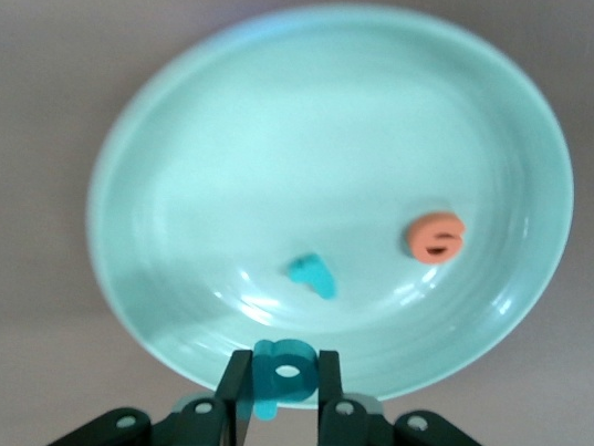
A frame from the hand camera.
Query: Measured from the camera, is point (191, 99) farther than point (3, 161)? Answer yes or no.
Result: no
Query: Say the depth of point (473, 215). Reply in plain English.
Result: Seen from the camera, point (473, 215) lies at a depth of 196mm.
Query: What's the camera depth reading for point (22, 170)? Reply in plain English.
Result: Seen from the camera, point (22, 170) lies at a depth of 184mm.
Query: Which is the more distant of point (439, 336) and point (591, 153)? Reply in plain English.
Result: Of the pair point (439, 336) and point (591, 153), the one farther out is point (439, 336).
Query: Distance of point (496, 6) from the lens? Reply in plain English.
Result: Relative to the camera, point (496, 6) sits at a depth of 153mm.
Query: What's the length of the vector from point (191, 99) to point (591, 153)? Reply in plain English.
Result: A straight line from point (191, 99) to point (591, 153) would be 174mm long.
